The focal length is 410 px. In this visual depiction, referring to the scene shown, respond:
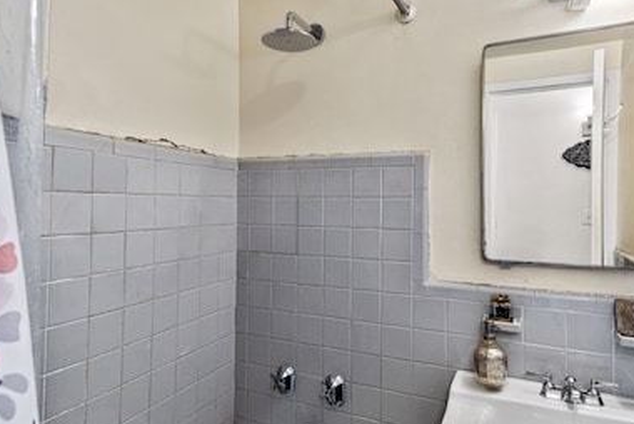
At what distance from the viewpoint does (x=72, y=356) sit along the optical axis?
102 centimetres

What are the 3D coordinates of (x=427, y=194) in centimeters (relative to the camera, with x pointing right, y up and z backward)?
(35, 6, -130)

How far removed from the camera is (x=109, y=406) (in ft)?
3.65

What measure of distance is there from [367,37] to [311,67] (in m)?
0.22

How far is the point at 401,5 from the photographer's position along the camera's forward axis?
4.18 feet

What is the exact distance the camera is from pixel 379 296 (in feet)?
4.43

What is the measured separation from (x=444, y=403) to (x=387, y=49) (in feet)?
3.72

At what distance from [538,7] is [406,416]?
1289 mm

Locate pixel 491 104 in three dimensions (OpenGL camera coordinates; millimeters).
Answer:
(517, 318, -1211)

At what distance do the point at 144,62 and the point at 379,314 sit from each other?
106cm

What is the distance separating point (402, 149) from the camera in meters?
1.34

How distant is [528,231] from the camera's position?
1.18 metres

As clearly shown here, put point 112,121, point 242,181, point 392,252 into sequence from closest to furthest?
1. point 112,121
2. point 392,252
3. point 242,181

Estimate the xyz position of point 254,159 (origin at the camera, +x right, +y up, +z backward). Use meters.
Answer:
(-0.23, 0.20, -1.56)

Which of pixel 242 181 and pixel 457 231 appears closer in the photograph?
pixel 457 231

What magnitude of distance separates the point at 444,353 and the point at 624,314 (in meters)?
0.48

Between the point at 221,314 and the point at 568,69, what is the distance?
4.44 feet

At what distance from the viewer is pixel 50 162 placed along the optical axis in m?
0.97

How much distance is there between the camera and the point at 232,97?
1570mm

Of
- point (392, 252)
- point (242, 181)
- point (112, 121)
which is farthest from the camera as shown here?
point (242, 181)

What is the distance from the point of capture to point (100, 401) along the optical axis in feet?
3.57

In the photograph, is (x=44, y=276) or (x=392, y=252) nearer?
(x=44, y=276)

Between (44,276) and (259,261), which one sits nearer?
(44,276)
